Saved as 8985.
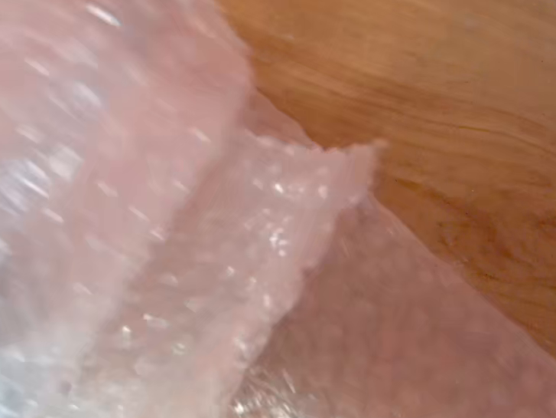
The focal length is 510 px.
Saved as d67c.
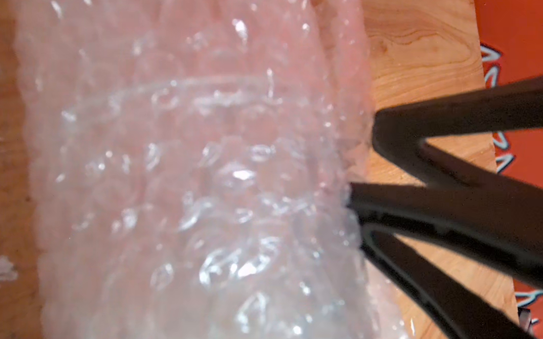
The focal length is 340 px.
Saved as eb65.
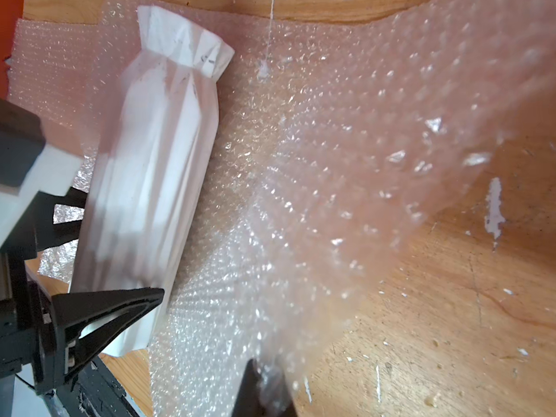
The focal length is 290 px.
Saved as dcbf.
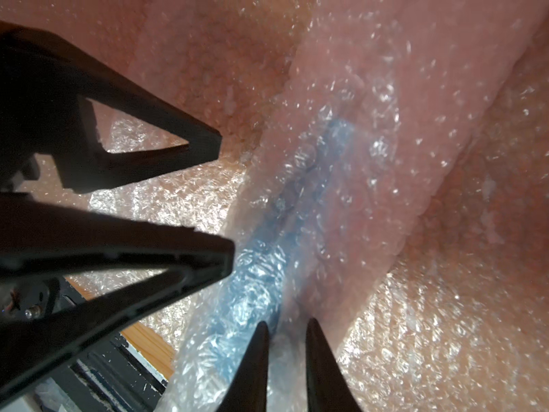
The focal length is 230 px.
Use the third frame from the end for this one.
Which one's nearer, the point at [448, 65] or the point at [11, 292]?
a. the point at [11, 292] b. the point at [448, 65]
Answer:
a
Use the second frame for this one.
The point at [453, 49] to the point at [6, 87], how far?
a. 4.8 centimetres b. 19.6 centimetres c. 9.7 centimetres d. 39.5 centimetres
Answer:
d
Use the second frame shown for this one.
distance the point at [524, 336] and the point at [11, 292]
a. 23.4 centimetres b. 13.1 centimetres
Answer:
b
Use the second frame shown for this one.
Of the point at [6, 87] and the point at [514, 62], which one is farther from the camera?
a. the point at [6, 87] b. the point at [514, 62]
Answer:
b
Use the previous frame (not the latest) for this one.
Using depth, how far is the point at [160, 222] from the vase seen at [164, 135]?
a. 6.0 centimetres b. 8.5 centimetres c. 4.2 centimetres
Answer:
a
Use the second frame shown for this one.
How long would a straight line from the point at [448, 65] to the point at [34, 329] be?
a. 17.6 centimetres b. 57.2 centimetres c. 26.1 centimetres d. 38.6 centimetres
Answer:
d
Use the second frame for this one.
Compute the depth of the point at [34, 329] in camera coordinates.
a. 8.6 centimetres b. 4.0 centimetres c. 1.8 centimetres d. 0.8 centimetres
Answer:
a
